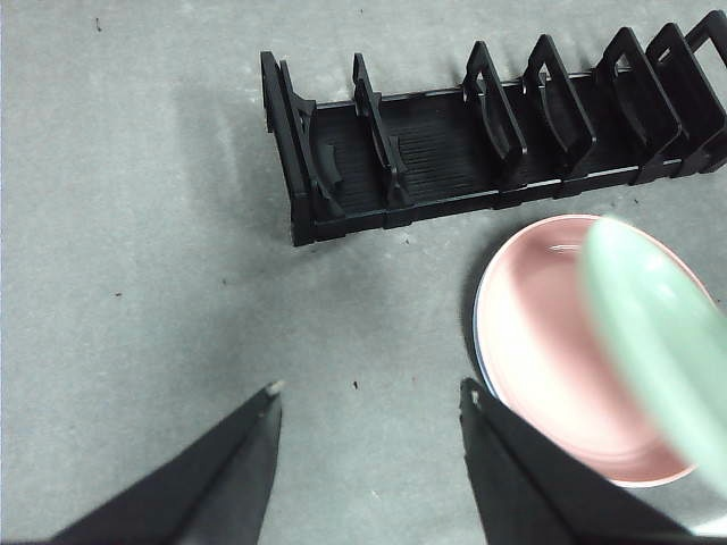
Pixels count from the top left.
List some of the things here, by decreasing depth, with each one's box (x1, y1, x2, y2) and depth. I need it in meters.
1. black dish rack: [261, 10, 727, 245], 0.435 m
2. pink plate: [474, 215, 693, 486], 0.395 m

